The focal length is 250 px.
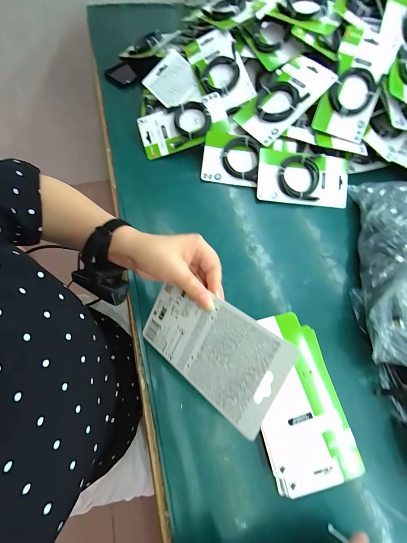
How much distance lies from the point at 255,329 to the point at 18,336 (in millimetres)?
207

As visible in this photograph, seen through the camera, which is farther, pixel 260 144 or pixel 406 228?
pixel 260 144

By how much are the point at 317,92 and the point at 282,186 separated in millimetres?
183

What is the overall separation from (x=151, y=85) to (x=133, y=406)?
0.667 meters

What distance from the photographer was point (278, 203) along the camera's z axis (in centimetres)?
48.0

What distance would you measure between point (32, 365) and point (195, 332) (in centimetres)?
15.5

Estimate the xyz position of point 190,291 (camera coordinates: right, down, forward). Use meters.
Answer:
(-0.014, 0.023, 0.276)

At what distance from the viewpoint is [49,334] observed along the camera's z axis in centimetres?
22.6

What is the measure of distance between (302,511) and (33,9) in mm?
1414

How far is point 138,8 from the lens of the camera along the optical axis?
83.2 cm

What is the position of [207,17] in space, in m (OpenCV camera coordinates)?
(0.009, -0.564, 0.546)

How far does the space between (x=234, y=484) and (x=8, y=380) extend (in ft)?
0.881

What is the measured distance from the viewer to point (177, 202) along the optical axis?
47.3 centimetres

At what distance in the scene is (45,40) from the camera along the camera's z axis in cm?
87.1

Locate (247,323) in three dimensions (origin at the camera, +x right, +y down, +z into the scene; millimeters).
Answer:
(45, 52, 249)

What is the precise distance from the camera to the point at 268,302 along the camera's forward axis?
399 mm

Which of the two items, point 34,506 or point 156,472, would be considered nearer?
point 34,506

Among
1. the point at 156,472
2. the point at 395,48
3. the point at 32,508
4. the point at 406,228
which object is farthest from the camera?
the point at 395,48

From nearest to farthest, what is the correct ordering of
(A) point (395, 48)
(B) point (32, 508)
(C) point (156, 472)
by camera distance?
(B) point (32, 508) → (C) point (156, 472) → (A) point (395, 48)

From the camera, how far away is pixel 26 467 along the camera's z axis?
0.187 metres

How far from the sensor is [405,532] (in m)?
0.277

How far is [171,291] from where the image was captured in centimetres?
31.0
